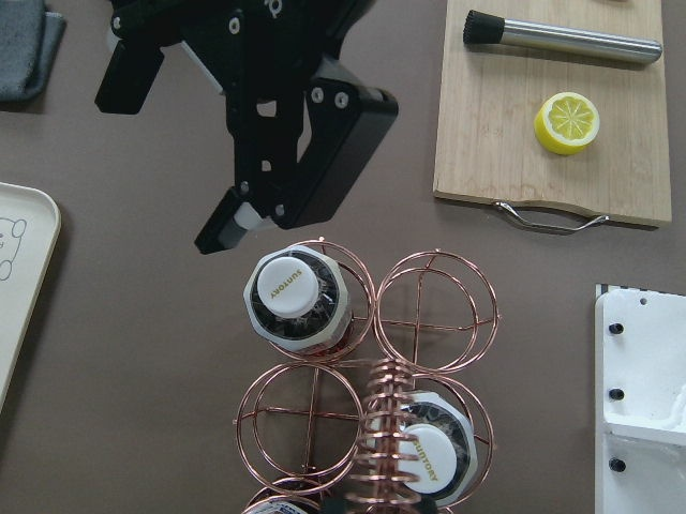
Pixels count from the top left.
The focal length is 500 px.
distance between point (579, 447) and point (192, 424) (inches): 13.7
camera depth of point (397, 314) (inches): 18.6
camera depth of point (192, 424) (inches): 17.3
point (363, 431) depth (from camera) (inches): 13.2
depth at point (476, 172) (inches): 19.5
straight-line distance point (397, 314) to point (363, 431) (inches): 6.1
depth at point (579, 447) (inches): 17.8
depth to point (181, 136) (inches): 19.8
